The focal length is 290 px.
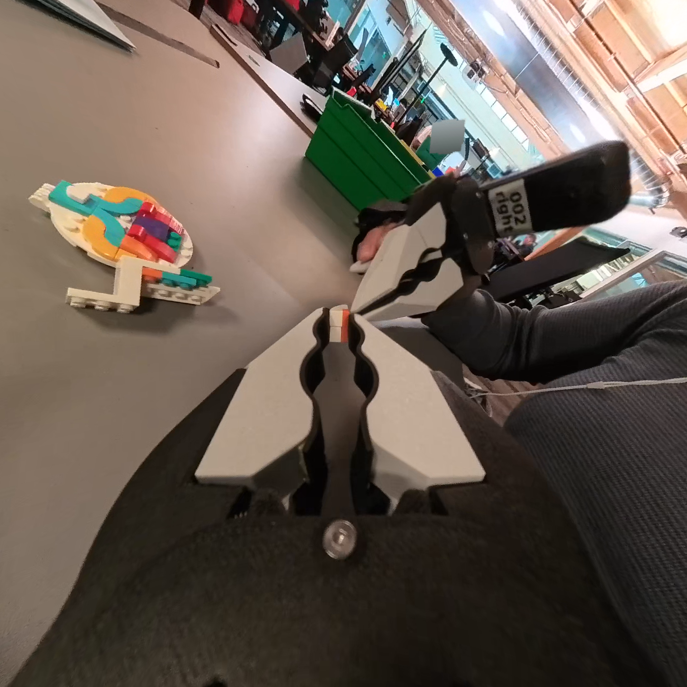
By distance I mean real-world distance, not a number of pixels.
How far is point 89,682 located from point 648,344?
1.218 ft

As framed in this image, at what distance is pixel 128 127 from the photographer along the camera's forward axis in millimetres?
227

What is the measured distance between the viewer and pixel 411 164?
61.0cm

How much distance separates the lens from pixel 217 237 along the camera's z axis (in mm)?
221

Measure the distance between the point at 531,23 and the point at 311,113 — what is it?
5.77m

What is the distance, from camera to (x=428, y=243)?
7.38 inches

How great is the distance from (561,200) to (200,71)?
0.50 m

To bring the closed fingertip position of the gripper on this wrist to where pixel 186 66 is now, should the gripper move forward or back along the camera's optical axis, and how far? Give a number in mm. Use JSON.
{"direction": "forward", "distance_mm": 232}

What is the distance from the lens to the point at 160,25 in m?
0.41

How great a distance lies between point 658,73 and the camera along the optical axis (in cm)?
345.2

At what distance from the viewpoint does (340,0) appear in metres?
4.87

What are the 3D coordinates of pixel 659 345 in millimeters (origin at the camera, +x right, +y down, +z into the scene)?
(268, 1, 244)

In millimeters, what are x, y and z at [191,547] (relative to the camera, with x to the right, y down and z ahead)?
(-26, 35, 49)

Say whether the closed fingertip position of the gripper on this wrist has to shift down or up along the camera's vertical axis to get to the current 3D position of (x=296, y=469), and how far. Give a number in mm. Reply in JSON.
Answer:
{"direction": "down", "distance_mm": 45}

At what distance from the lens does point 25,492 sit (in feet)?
0.29

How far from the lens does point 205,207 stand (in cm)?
23.3

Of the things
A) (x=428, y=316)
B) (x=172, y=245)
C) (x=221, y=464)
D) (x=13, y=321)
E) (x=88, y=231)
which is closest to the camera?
(x=221, y=464)

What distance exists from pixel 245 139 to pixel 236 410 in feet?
1.36

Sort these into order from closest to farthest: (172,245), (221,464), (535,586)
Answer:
(535,586), (221,464), (172,245)

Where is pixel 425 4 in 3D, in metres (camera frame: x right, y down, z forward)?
(1.384, -5.683, 4.837)

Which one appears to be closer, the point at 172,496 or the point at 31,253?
the point at 172,496

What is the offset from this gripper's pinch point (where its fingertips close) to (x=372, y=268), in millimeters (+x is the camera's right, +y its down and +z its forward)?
(17, -30, 19)

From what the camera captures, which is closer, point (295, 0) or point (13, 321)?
point (13, 321)

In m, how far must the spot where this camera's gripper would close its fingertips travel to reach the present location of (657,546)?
0.21

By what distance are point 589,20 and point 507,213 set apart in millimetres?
6156

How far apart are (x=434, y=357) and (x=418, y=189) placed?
0.22 metres
